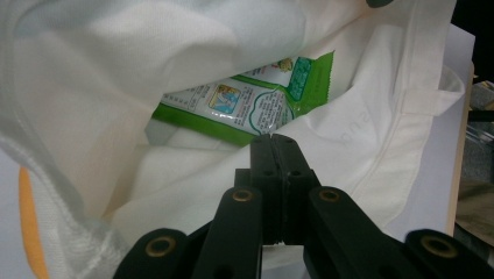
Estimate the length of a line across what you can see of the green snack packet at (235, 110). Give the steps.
True size ≈ 13.4 cm
Edge pixels: (180, 127), (330, 82)
Apparent size = √((330 - 180)² + (127 - 82)²) = 157 px
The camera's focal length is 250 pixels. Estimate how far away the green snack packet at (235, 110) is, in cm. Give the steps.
Depth = focal length × true size / apparent size = 250 × 13.4 / 157 = 21.3 cm
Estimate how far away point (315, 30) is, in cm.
22.8
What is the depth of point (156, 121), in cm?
20.7
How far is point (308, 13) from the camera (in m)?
0.213
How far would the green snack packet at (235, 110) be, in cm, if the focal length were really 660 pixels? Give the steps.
Depth = focal length × true size / apparent size = 660 × 13.4 / 157 = 56.3 cm
